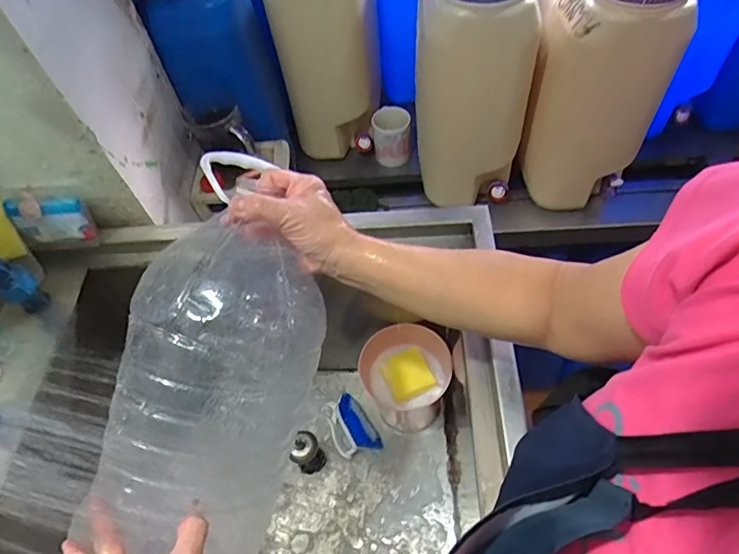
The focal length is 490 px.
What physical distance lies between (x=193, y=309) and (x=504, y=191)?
731 millimetres

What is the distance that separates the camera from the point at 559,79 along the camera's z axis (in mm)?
805

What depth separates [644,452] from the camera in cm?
22.7

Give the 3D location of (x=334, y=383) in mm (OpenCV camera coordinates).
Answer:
(-71, 218, 994)

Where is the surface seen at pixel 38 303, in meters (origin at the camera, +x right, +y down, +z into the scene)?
(-0.448, 0.037, 0.671)

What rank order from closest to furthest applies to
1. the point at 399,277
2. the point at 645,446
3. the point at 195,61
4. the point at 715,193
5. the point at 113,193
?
1. the point at 645,446
2. the point at 715,193
3. the point at 399,277
4. the point at 113,193
5. the point at 195,61

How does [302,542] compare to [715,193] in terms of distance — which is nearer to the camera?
[715,193]

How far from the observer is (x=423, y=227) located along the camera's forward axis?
0.656 meters

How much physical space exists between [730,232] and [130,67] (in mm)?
743

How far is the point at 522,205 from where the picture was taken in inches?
39.56

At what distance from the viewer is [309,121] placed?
104.5 centimetres

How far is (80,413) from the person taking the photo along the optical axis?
2.068ft

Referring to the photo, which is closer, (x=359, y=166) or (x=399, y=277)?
(x=399, y=277)

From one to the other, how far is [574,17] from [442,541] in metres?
0.843

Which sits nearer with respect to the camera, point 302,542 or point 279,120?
point 302,542

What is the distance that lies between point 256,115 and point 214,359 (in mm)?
652

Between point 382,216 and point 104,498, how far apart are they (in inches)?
17.05

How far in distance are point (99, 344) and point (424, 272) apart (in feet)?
1.640

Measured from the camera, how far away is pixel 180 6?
29.66 inches

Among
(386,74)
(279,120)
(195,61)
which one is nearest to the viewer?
(195,61)

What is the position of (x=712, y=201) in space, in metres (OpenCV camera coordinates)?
(0.190, -0.042, 0.266)

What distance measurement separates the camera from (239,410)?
16.46 inches

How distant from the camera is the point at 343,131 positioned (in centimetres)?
106.1
